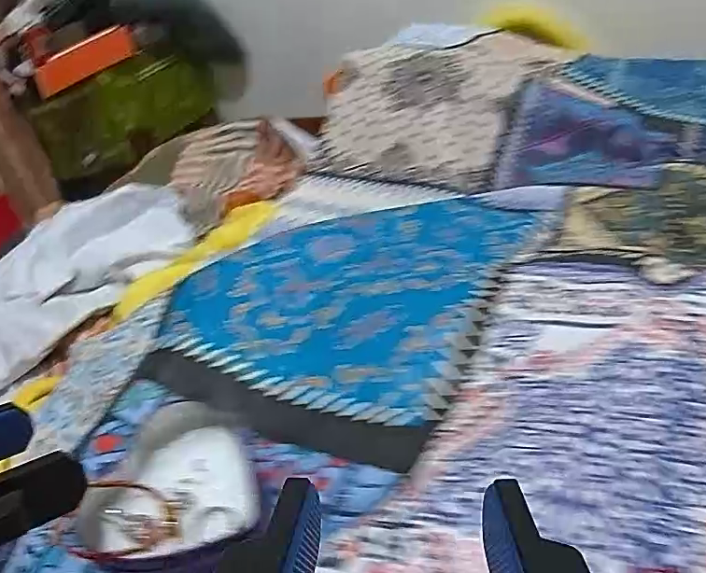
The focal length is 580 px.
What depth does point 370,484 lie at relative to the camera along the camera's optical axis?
0.261 m

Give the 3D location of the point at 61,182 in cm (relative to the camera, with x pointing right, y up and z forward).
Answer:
(-96.9, 36.7, 173.0)

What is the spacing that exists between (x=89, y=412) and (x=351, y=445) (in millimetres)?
213

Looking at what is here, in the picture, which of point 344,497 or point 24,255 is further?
point 24,255

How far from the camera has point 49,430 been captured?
397 mm

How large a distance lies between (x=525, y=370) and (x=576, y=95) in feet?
1.560

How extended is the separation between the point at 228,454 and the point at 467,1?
1.404 m

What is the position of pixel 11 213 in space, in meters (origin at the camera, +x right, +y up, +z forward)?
(-0.763, 0.184, 1.126)

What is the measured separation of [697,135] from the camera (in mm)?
578

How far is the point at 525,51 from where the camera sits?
0.701m

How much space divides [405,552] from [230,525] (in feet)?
0.276

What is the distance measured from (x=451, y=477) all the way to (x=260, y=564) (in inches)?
5.65

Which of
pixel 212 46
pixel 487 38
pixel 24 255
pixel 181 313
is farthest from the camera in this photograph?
pixel 212 46

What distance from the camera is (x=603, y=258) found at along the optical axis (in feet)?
1.119

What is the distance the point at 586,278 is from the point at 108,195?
2.968ft

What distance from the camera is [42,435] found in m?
0.397

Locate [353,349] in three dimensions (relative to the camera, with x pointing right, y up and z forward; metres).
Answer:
(0.000, -0.037, 0.341)

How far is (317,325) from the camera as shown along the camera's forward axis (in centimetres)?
36.5

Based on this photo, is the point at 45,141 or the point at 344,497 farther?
the point at 45,141

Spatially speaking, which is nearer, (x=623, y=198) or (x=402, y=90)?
(x=623, y=198)

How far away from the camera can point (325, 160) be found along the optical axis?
681mm

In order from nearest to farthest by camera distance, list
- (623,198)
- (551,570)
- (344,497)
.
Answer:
(551,570)
(344,497)
(623,198)

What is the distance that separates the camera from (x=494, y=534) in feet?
0.352
